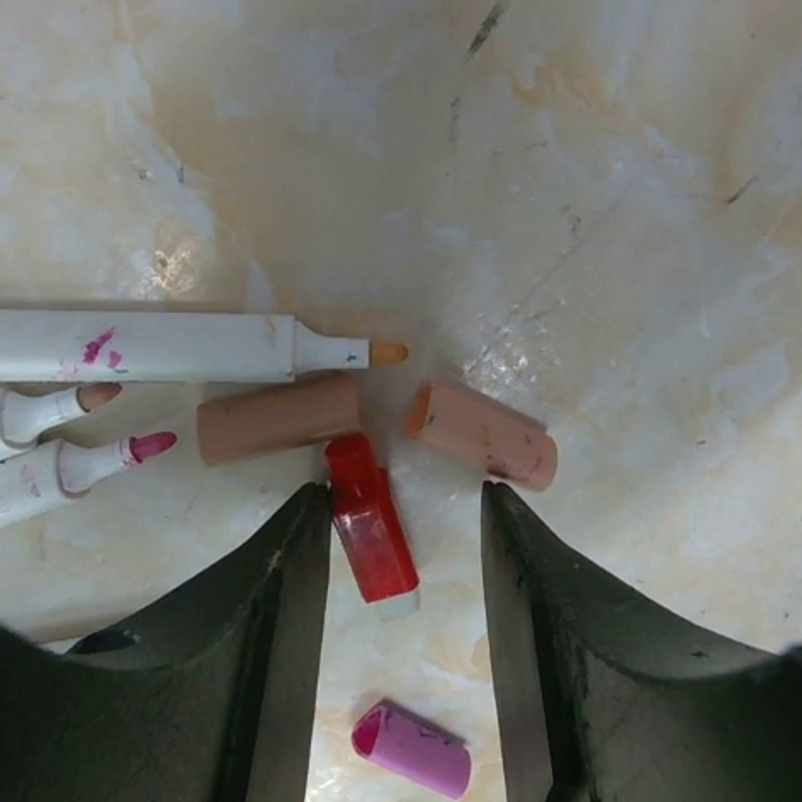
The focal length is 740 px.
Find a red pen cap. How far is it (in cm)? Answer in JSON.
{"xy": [366, 513], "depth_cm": 14.3}
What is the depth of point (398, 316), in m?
0.138
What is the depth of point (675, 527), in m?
0.168
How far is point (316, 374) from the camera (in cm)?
14.0
